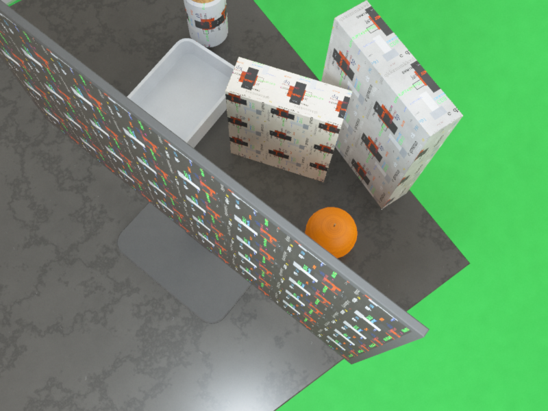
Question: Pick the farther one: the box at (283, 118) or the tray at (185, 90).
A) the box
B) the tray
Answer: B)

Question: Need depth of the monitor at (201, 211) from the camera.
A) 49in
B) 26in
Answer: B)

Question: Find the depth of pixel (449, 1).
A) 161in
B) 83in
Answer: B)

